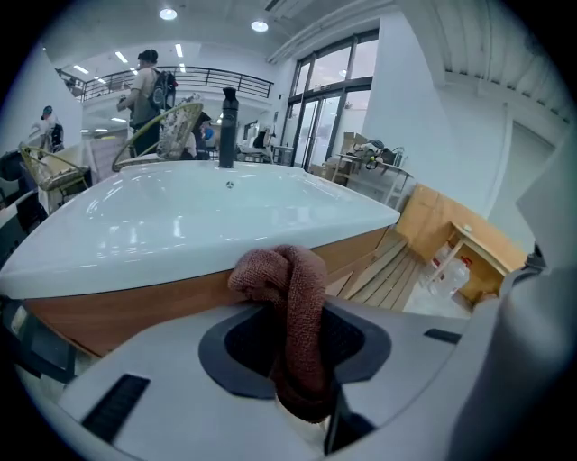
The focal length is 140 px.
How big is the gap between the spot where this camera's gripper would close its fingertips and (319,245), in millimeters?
51

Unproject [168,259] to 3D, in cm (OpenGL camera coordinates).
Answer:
(-7.2, -1.8, -6.3)

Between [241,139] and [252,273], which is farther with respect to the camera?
[241,139]

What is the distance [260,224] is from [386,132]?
9.254ft

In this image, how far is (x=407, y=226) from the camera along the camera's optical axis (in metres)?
1.714

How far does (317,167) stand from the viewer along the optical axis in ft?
7.755

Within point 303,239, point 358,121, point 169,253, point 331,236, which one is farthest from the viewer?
point 358,121

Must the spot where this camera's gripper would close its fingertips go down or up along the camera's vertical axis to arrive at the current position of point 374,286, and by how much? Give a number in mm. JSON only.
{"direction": "down", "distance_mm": 400}

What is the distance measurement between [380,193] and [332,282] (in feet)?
7.185

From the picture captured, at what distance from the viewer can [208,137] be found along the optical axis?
2.301 m

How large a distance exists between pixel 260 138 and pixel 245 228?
5.269 metres

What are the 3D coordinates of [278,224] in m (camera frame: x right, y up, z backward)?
(-0.011, 0.004, -0.113)

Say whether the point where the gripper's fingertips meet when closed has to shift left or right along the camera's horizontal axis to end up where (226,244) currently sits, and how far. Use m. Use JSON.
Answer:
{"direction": "left", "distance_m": 0.049}

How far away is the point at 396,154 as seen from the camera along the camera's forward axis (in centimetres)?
129.4

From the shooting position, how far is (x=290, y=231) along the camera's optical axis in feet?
0.356

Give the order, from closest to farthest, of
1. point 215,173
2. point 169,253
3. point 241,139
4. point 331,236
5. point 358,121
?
point 169,253 → point 331,236 → point 215,173 → point 358,121 → point 241,139

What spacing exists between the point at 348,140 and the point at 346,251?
247.0 cm

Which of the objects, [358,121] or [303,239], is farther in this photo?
[358,121]

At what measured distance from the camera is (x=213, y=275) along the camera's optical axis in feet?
0.284

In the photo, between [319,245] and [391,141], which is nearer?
[319,245]

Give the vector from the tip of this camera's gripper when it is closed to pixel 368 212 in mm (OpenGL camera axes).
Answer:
(119, 82, -96)

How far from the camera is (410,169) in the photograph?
5.228ft

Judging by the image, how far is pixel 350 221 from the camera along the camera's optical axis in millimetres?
154

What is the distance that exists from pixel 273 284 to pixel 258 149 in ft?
16.311

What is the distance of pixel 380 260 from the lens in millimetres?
1128

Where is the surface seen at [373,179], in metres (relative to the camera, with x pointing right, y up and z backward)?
(1.267, 0.763, -1.840)

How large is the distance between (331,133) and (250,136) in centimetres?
306.7
